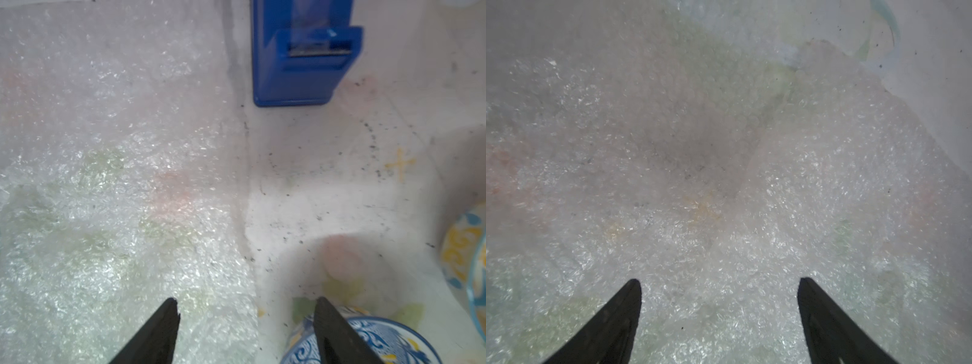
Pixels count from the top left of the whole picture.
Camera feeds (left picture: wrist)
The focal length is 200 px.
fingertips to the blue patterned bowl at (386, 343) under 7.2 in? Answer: yep
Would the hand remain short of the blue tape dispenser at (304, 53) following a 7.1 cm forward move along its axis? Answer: nope
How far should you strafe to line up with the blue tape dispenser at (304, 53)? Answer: right by 26 mm
